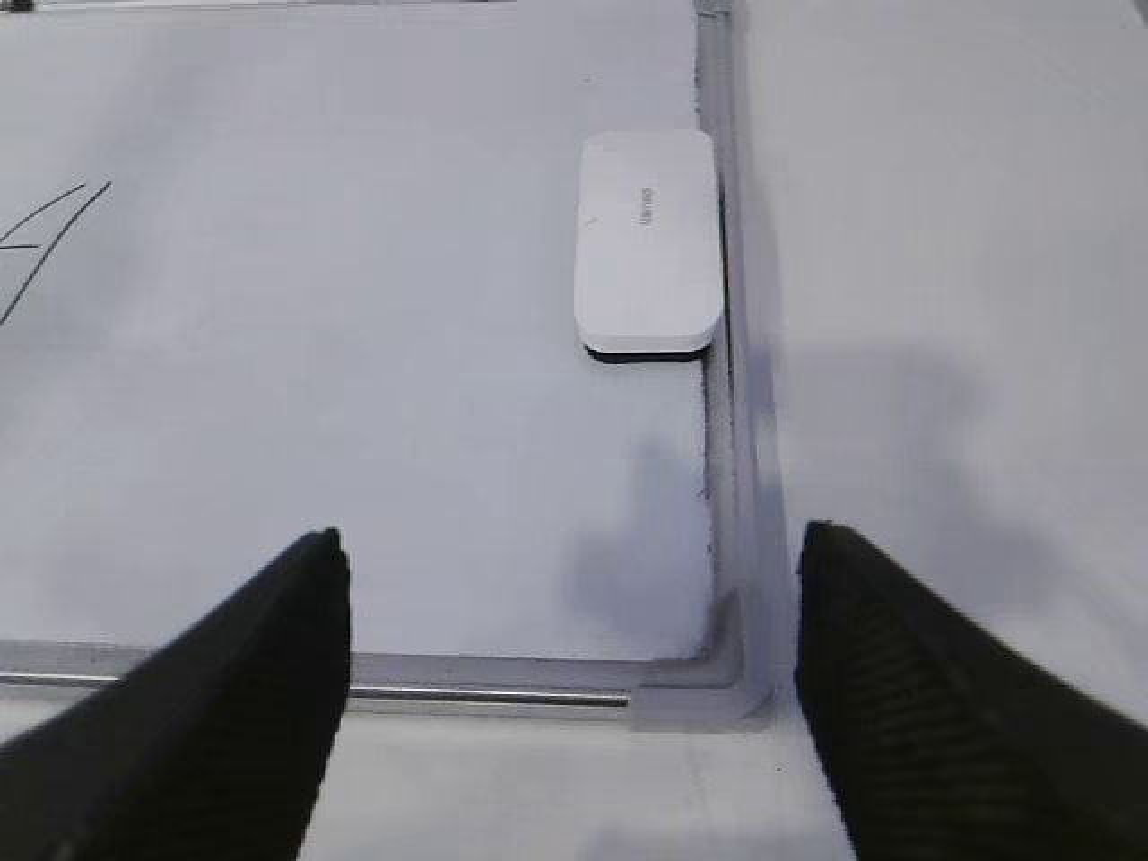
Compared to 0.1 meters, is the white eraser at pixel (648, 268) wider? no
